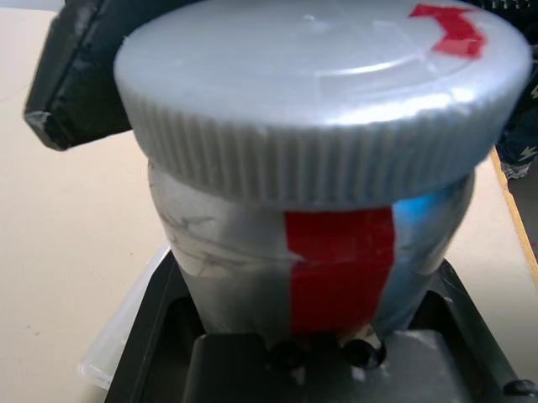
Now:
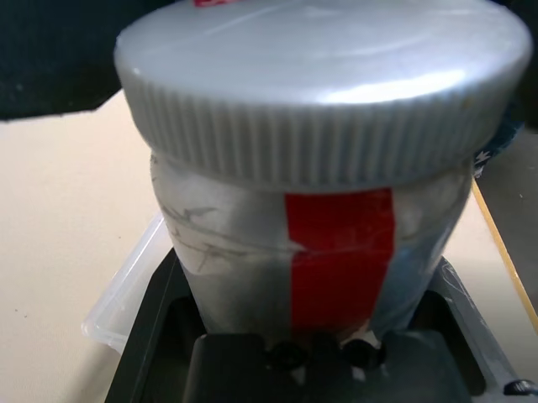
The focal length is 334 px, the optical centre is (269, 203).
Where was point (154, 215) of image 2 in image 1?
hidden
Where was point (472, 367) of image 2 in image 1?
on the gripper
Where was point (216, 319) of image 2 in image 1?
on the gripper
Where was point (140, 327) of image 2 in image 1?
on the gripper
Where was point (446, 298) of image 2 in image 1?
on the gripper
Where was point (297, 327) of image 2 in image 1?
on the gripper
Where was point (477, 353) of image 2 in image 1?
on the gripper
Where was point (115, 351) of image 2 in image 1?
hidden
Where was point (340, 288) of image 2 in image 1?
on the gripper
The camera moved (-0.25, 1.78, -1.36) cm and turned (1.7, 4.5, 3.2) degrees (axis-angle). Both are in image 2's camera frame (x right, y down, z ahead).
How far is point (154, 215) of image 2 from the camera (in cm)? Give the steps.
Same point in image 1: hidden, so can't triangulate
Depth by eye ≈ 26.9 cm
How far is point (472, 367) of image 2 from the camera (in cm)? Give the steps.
Same point in image 1: it moves with the camera, so can't triangulate
Depth by eye ≈ 6.9 cm
